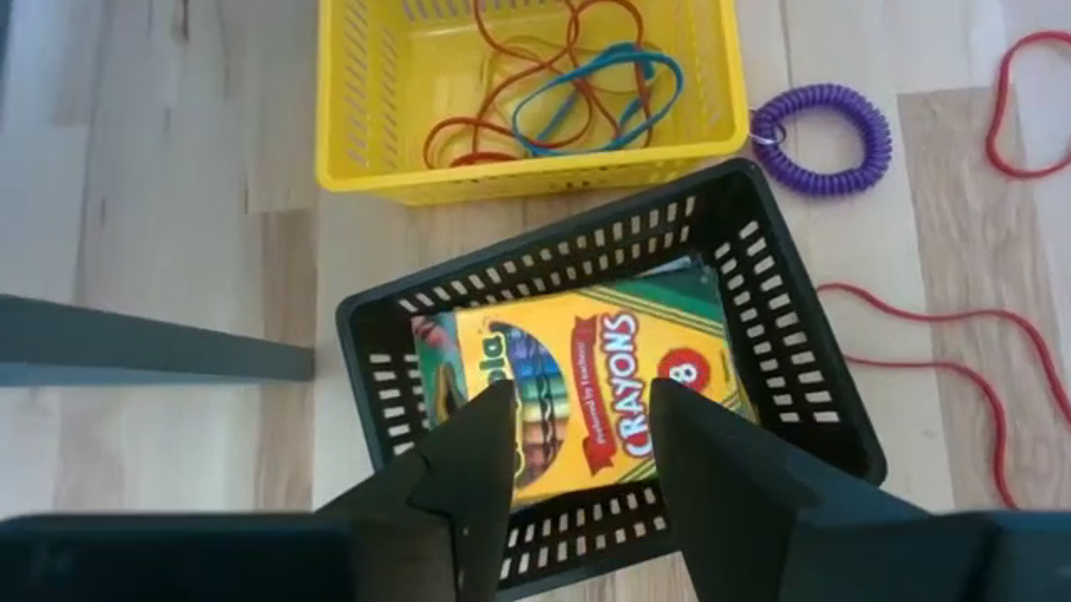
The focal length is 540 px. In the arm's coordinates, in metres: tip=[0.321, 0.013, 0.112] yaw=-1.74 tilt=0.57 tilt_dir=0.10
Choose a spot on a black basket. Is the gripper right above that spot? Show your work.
Black basket: pixel (593, 532)
Going straight down, the gripper lands at: (610, 407)
Offset right in the image ≈ -0.007 m
Offset up in the image ≈ -0.043 m
Image right, in the arm's axes = (cos(yaw), sin(yaw)) = (cos(-1.74), sin(-1.74)) = (-0.168, -0.986)
Image up, in the arm's axes = (-sin(yaw), cos(yaw)) = (0.986, -0.168)
Move = offset right × image right + offset up × image up = -0.007 × (-0.168, -0.986) + (-0.043) × (0.986, -0.168) = (-0.041, 0.014) m
Target = tip + move = (0.321, 0.013) + (-0.041, 0.014) = (0.280, 0.027) m
Distance to move = √((-0.041)² + 0.014²) = 0.043 m
Lined up (within 0.02 m)? 0.043 ≥ 0.02, so no
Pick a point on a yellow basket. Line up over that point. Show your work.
Yellow basket: pixel (404, 47)
Going straight down, the gripper lands at: (610, 407)
Offset right in the image ≈ -0.093 m
Offset up in the image ≈ 0.169 m
Image right, in the arm's axes = (cos(yaw), sin(yaw)) = (cos(-1.74), sin(-1.74)) = (-0.168, -0.986)
Image up, in the arm's axes = (-sin(yaw), cos(yaw)) = (0.986, -0.168)
Move = offset right × image right + offset up × image up = -0.093 × (-0.168, -0.986) + 0.169 × (0.986, -0.168) = (0.182, 0.063) m
Target = tip + move = (0.321, 0.013) + (0.182, 0.063) = (0.503, 0.076) m
Distance to move = √(0.182² + 0.063²) = 0.193 m
Already lined up (within 0.02 m)? 0.193 ≥ 0.02, so no
